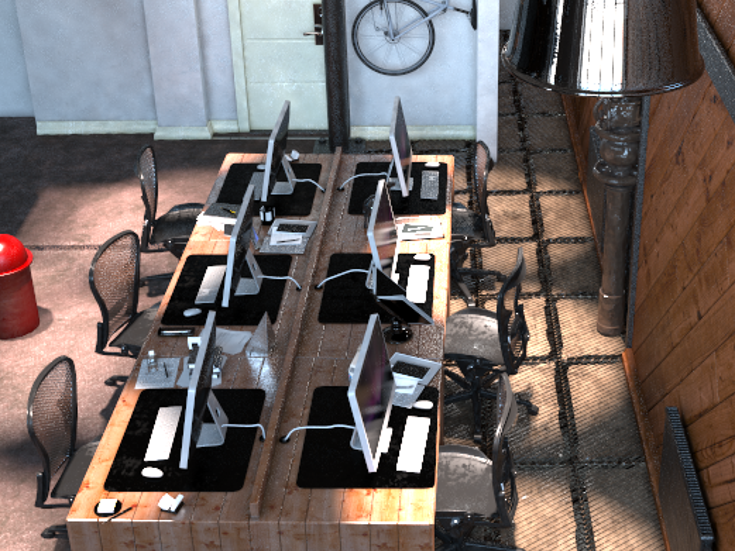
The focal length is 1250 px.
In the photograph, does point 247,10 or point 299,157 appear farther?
point 247,10

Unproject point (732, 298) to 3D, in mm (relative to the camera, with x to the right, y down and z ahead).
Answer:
(1595, 102, 5365)

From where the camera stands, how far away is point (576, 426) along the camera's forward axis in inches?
307

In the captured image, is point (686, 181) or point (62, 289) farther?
point (62, 289)

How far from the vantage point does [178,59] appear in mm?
11359

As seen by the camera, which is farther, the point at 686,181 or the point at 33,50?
the point at 33,50

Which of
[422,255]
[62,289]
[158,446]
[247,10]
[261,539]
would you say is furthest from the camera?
[247,10]

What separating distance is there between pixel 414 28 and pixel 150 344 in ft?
15.7

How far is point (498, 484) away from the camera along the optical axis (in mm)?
6329

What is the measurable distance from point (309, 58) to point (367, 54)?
571 millimetres

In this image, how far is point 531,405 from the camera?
7.89 meters

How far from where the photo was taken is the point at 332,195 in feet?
29.3

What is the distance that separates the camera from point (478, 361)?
755 centimetres

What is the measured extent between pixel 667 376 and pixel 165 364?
2.84 m

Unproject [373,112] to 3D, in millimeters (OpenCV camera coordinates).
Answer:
(53, -1510, 11518)

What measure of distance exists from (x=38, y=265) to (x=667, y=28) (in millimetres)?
7925

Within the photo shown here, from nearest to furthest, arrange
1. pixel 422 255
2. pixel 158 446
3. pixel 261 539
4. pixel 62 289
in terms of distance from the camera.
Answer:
pixel 261 539 → pixel 158 446 → pixel 422 255 → pixel 62 289

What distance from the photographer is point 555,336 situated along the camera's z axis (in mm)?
8673

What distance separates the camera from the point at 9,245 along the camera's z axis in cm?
867

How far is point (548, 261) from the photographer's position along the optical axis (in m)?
9.56

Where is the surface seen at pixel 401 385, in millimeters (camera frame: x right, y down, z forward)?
(191, 604, 6955)

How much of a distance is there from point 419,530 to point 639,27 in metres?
3.96

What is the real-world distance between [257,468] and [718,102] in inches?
114
